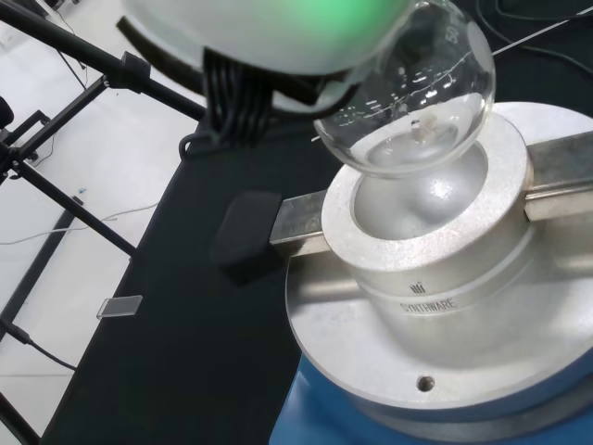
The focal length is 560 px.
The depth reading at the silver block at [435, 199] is 203 mm.
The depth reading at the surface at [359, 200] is 219 mm.
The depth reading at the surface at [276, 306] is 382 mm.
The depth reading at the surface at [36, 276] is 2086 mm.
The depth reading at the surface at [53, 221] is 2216 mm.
